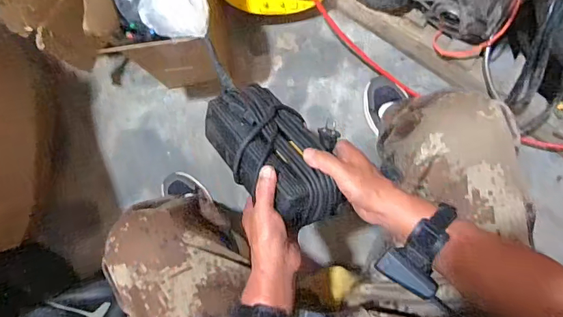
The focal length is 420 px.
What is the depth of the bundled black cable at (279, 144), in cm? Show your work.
Endpoints: (213, 98), (341, 205)
True size ≈ 23.1 cm
Size in the image = √((341 − 213)² + (205 − 98)²) = 167 px
Distance from the camera = focal length × true size ÷ size in the image = 420 × 23.1 ÷ 167 = 58.1 cm
